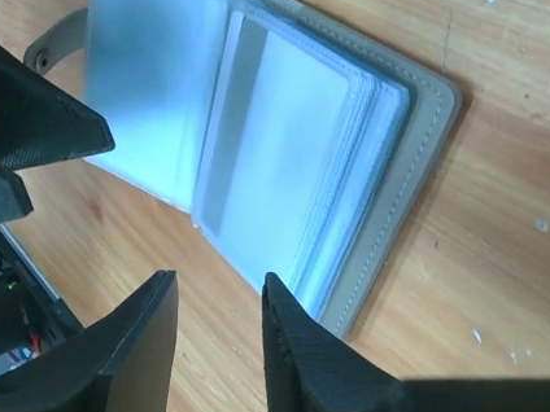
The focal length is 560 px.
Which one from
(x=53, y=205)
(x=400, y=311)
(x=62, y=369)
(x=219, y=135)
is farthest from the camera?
(x=53, y=205)

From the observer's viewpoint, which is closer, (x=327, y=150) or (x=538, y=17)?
(x=538, y=17)

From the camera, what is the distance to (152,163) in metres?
0.24

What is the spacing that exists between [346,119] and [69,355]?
0.10 m

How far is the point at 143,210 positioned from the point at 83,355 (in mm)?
203

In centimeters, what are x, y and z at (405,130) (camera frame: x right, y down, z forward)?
(3.5, -2.1, 15.6)

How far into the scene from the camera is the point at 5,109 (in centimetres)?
20.3

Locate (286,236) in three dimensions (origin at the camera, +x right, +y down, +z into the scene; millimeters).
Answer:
(3, 11, 194)

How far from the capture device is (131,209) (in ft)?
0.96

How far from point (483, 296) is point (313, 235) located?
54mm

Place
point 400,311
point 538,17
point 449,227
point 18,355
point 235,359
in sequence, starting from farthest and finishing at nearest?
point 18,355 → point 235,359 → point 400,311 → point 449,227 → point 538,17

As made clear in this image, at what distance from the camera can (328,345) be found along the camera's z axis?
94mm

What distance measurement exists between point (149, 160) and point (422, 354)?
134mm

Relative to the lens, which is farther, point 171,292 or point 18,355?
point 18,355

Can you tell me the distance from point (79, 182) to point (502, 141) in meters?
0.26

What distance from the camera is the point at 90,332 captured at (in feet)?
0.32

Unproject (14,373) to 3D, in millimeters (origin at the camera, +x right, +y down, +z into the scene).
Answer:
(-38, 24, 78)

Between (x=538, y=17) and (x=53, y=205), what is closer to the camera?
(x=538, y=17)

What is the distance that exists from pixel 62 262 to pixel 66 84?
0.468ft

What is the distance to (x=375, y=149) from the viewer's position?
0.518 ft

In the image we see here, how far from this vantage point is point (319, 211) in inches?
7.07

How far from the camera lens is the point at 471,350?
16.8 centimetres

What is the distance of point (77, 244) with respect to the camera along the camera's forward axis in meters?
0.36
